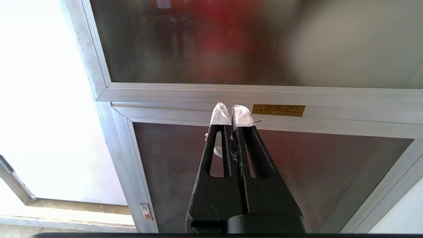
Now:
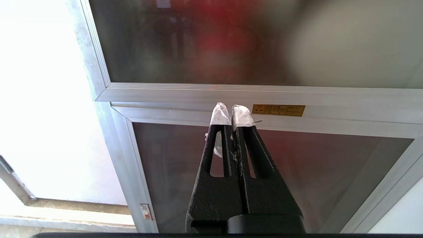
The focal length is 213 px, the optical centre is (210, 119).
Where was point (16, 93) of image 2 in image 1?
[16, 93]
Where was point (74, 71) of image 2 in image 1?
[75, 72]
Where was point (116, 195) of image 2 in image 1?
[117, 195]
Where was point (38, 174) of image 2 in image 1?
[38, 174]
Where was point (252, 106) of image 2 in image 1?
[252, 106]
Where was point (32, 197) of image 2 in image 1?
[32, 197]
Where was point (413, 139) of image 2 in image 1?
[413, 139]
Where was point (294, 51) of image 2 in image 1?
[294, 51]
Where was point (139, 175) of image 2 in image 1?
[140, 175]
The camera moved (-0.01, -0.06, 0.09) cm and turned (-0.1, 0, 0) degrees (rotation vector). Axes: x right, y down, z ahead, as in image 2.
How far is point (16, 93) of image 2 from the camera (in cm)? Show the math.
Match in image 1: (16, 93)
Lens distortion: small
Without the rotation = (16, 93) rotated by (0.1, 0, 0) degrees = (16, 93)
Shift in x = 16 − 16 = 0 px, too small to triangulate
Depth ≈ 64.9 cm
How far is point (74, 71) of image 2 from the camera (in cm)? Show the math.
Match in image 1: (75, 72)
Lens distortion: small
Without the rotation = (75, 72) rotated by (0.1, 0, 0) degrees = (75, 72)
Shift in x = 75 − 74 = 1 px, too small to triangulate
Depth ≈ 58.5 cm
